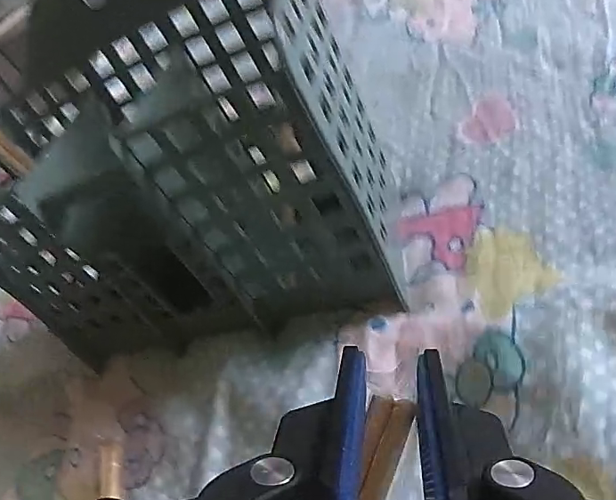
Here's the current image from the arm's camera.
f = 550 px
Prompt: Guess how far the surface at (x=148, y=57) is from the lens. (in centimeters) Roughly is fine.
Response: 21 cm

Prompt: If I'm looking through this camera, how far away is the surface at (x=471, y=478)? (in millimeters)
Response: 77 mm

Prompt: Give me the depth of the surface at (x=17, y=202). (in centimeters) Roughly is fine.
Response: 18 cm

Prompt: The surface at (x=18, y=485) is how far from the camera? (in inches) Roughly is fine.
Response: 9 in

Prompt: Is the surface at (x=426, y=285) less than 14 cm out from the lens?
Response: no

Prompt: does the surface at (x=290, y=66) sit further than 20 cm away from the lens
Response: no

